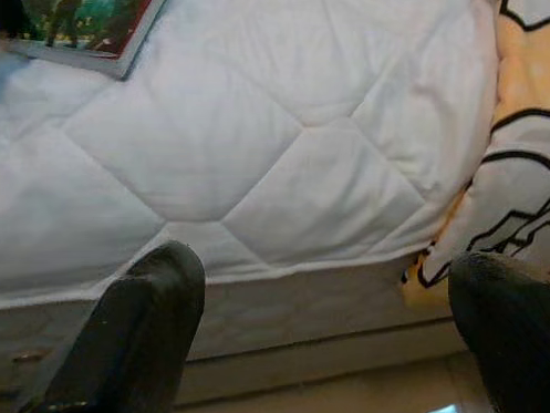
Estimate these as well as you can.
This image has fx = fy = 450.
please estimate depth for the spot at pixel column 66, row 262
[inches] 12.0in
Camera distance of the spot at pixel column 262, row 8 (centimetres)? 34.7cm
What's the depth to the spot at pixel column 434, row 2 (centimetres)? 36.5cm
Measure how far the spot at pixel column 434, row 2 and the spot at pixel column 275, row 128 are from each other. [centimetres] 17.9cm
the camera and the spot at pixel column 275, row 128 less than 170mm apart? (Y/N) N
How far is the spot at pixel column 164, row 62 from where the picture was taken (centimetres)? 31.0cm
